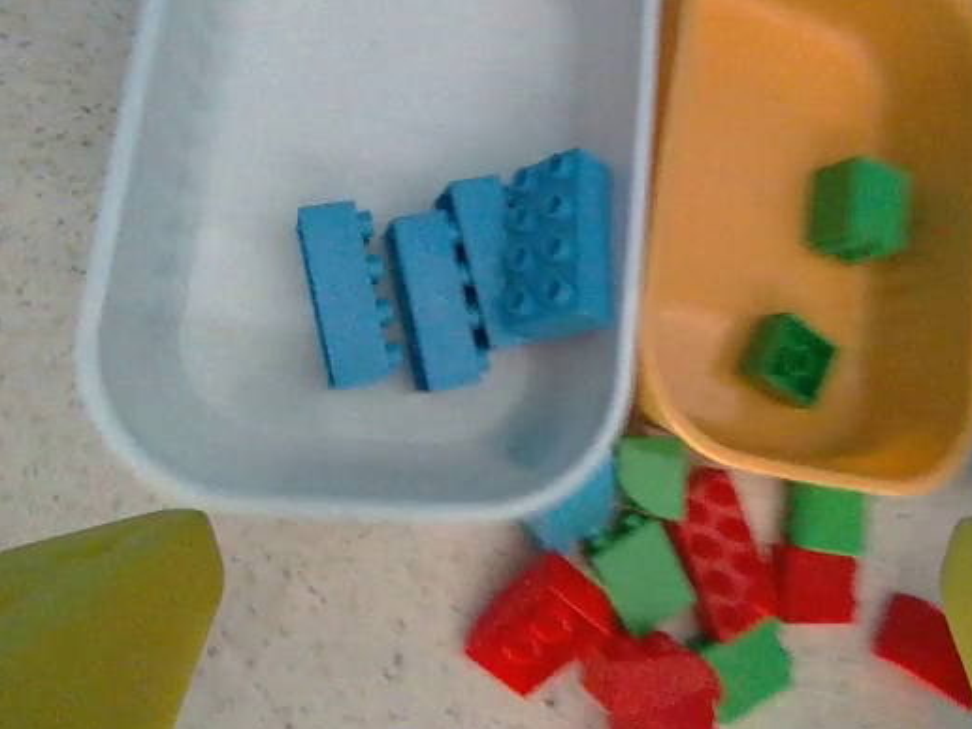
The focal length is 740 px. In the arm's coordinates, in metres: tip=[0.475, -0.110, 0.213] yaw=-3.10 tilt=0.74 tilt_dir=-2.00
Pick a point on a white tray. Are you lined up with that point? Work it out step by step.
White tray: pixel (343, 19)
Where the gripper would land if it went straight down: (386, 463)
Offset right in the image ~ -0.024 m
Offset up in the image ~ 0.172 m
Image right, in the arm's axes = (cos(yaw), sin(yaw)) = (cos(-3.10), sin(-3.10)) = (-0.999, -0.042)
Image up, in the arm's axes = (-sin(yaw), cos(yaw)) = (0.042, -0.999)
Move = offset right * image right + offset up * image up = -0.024 * (-0.999, -0.042) + 0.172 * (0.042, -0.999) = (0.031, -0.171) m
Target = tip + move = (0.475, -0.110) + (0.031, -0.171) = (0.506, -0.281) m
Length of the move = sqrt(0.031**2 + (-0.171)**2) = 0.174 m
Lined up (within 0.02 m)? 0.174 >= 0.02, so no
